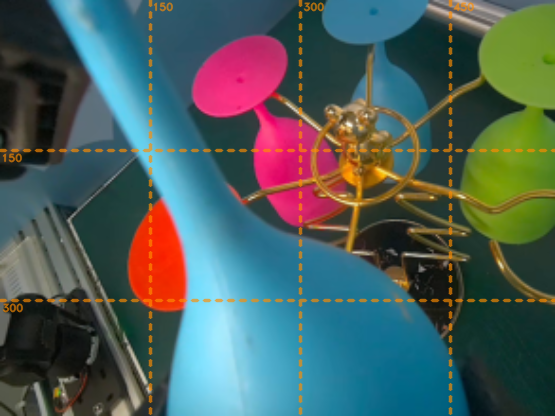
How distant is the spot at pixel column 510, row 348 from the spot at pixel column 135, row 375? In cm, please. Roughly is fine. 49 cm
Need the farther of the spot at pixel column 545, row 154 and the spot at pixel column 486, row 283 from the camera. the spot at pixel column 486, row 283
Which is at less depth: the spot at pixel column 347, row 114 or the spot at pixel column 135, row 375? the spot at pixel column 347, row 114
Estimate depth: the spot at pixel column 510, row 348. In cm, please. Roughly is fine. 38 cm
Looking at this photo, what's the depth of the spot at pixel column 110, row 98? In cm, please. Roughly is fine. 6 cm
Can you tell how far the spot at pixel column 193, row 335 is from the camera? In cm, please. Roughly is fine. 7 cm
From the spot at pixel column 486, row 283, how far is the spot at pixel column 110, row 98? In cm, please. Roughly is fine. 46 cm
